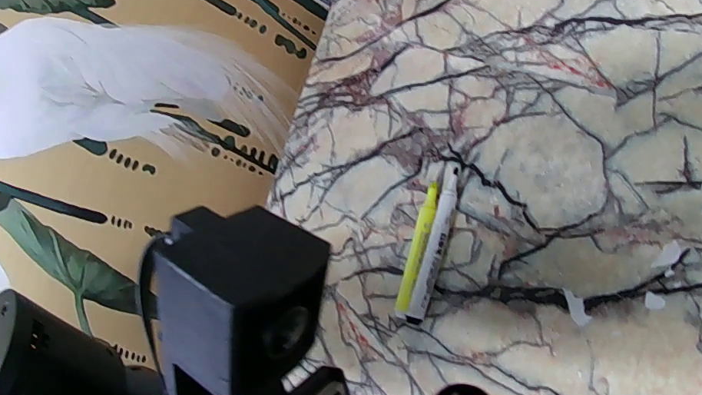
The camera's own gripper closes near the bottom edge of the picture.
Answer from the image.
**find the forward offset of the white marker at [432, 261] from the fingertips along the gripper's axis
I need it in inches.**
10 in

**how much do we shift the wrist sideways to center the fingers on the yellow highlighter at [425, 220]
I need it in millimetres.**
right by 62 mm

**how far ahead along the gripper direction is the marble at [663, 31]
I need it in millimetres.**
265 mm

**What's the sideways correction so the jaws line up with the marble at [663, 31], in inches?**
right by 9 in

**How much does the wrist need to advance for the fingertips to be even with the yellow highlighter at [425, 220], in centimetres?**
30 cm

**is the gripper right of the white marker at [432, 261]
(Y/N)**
N

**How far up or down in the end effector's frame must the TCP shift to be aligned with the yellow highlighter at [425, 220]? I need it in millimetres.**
down by 187 mm

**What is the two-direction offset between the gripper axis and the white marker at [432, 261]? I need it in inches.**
right by 3 in; down by 8 in

